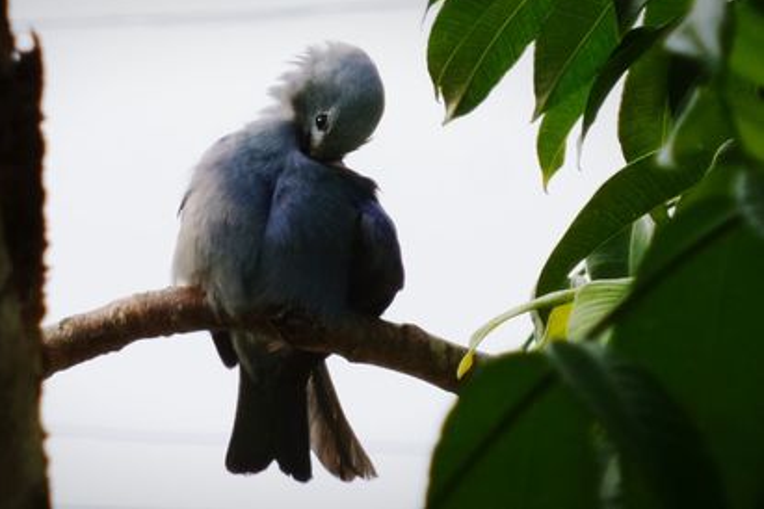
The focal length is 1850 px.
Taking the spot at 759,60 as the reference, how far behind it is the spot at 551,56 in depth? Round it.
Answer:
15 cm
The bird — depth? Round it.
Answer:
73 cm
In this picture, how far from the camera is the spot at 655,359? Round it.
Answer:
38 cm
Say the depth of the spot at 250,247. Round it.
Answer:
73 cm
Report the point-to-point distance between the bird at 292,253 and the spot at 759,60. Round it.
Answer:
36 cm
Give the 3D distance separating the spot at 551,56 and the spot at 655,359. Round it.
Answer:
17 cm
